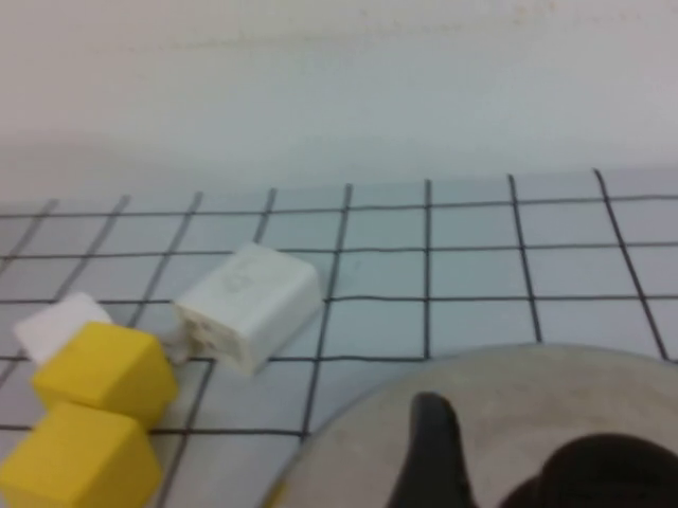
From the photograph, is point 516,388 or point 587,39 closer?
point 516,388

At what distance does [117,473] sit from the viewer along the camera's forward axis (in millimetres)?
225

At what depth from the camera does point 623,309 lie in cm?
30.5

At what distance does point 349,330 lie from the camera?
313 mm

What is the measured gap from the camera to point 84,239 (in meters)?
0.408

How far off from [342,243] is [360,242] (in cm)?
1.1

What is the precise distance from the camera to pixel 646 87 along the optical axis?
1.217 ft

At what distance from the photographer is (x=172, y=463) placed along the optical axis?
0.259m

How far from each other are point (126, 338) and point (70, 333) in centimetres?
3.5

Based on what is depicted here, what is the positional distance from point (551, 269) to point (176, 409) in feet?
0.654

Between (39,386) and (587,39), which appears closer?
(39,386)

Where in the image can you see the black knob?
(599, 475)

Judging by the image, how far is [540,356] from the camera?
10.62 inches

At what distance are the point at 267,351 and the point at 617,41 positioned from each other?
25.5 centimetres

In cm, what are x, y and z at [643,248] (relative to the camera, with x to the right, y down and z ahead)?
(16.2, -1.0, 34.2)

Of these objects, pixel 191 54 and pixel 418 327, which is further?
pixel 191 54

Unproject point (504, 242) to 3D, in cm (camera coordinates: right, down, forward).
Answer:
(9.4, -1.4, 36.0)

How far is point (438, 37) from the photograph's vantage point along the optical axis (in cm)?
36.6
